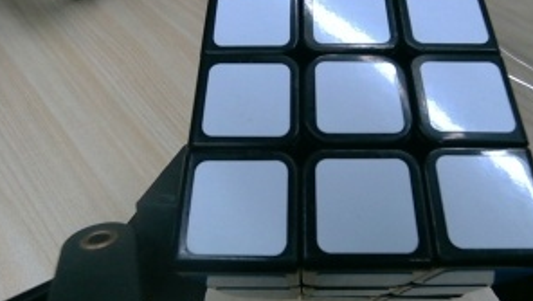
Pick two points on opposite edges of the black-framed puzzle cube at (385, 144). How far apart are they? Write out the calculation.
Actual span: about 6.3 cm
Opposite edges: (188, 144), (528, 144)
Span in pixels = 528 - 188 = 340 px
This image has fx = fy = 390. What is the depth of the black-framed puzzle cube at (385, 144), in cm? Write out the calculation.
Depth = focal length * actual span / span in pixels = 390 * 6.3 / 340 = 7.2 cm
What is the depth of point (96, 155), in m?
0.18
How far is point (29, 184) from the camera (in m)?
0.17
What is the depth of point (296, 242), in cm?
6.4
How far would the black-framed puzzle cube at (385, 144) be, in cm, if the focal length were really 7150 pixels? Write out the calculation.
Depth = focal length * actual span / span in pixels = 7150 * 6.3 / 340 = 132.5 cm
